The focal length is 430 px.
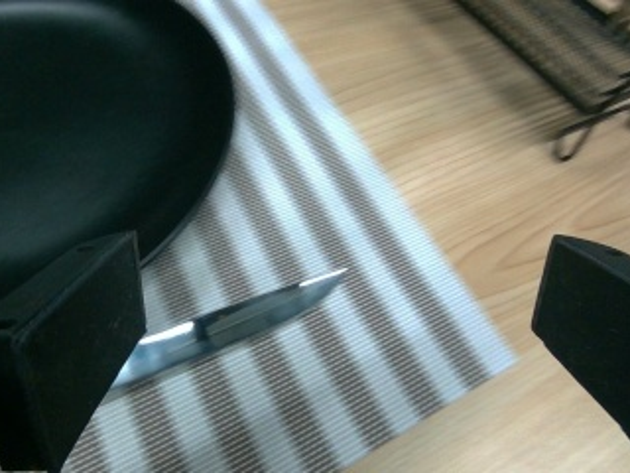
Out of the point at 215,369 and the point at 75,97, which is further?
the point at 75,97

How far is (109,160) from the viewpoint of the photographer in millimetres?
185

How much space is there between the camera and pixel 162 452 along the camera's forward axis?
14.0 cm

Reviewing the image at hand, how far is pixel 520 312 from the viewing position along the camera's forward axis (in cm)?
18.4

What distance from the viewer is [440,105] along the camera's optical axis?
0.24m

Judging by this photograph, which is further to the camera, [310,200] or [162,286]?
[310,200]

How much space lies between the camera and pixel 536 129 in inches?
9.49

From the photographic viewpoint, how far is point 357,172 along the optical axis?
0.21 meters

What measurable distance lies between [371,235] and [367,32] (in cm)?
14.6

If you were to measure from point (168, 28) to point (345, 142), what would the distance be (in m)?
0.11

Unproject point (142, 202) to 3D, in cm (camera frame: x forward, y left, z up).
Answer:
(17.5, 7.2, 1.4)

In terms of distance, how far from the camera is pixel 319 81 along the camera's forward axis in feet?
0.78

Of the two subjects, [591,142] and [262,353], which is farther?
[591,142]

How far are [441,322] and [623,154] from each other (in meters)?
0.16

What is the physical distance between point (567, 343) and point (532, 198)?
15.0cm

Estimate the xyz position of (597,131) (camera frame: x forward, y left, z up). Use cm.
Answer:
(24.7, -16.0, 6.0)

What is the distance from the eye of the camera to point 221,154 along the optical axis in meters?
0.17
